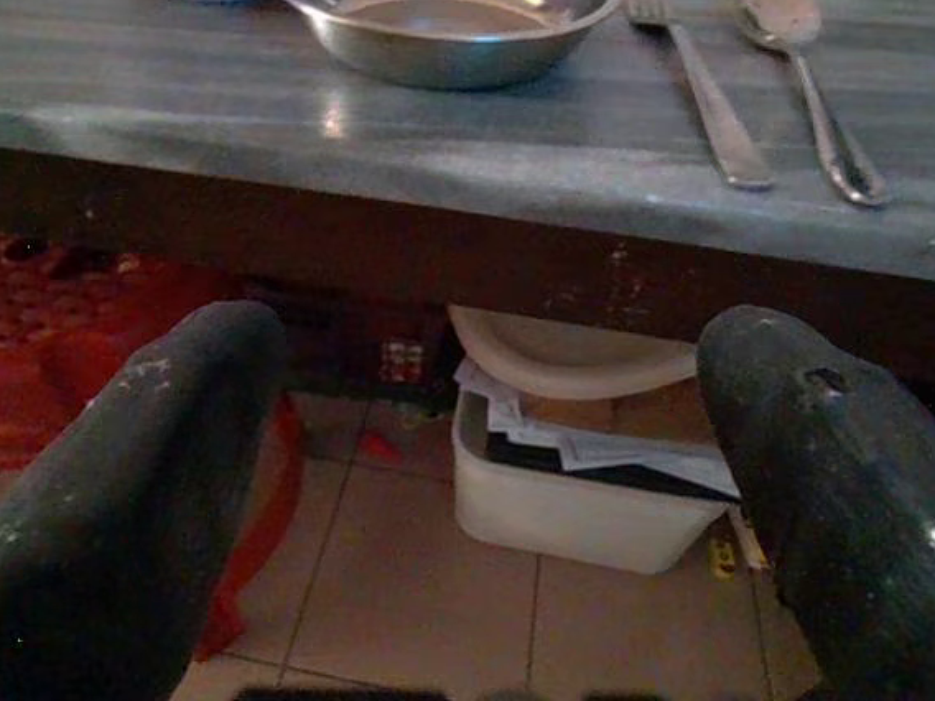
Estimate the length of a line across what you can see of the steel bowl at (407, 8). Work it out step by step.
True size ≈ 12.2 cm
Edge pixels: (297, 8), (614, 8)
Size in the image = 614 − 297 = 317 px
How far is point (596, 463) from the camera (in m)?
0.66
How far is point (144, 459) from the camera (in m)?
0.06
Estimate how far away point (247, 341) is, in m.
0.09
